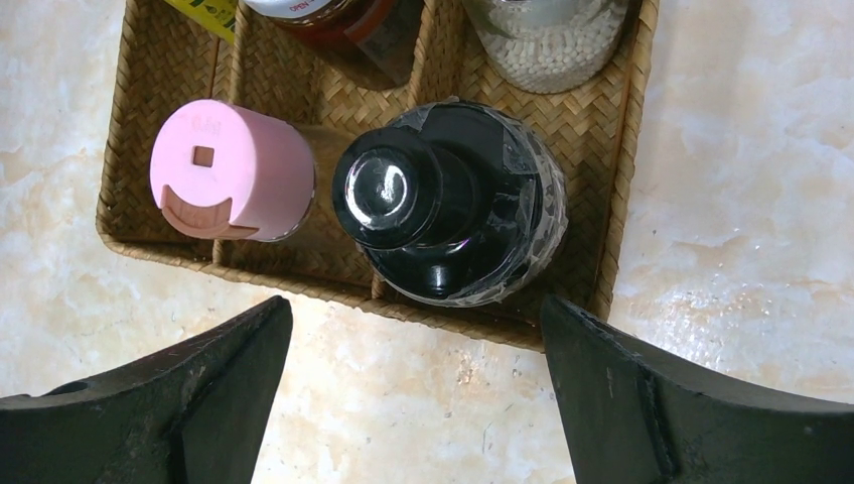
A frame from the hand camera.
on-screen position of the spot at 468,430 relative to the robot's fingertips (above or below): below
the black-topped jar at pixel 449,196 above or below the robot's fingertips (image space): above
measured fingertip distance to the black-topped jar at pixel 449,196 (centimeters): 6.5
